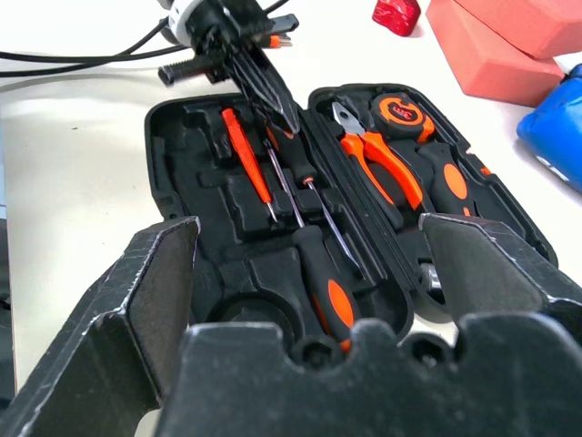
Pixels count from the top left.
- Camera distance of the spot at pixel x=247, y=316, in metres?
= 0.22
- How much farther from the viewer is the spot at pixel x=388, y=44 than the spot at pixel x=259, y=50, in metres?
= 0.22
- Is the spot at pixel x=119, y=272 more remote from the camera than the spot at pixel x=50, y=191?
= No.
- How far from the camera would you say the spot at pixel x=385, y=257 is, in metres?
= 0.25
- From the camera, how far is the spot at pixel x=31, y=314, in metres?
= 0.21
